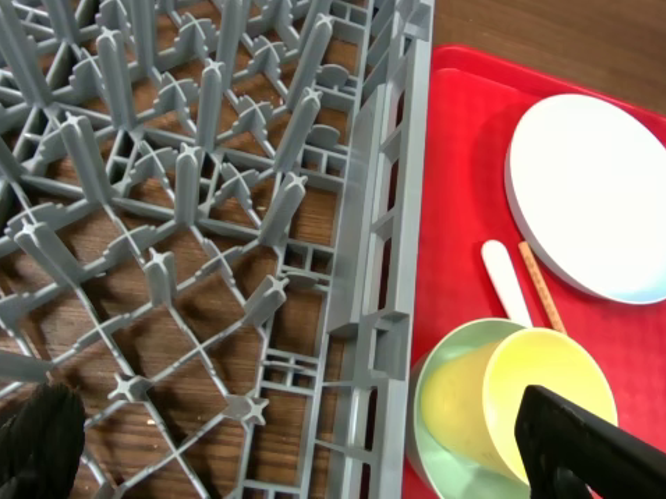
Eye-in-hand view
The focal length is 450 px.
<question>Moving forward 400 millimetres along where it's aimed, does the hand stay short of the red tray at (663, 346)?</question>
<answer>No</answer>
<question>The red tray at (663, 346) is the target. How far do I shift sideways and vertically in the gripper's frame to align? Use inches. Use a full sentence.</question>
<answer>To line the gripper up with the red tray at (663, 346) in its own frame, it should move 11.4 inches to the right and 6.1 inches down.</answer>
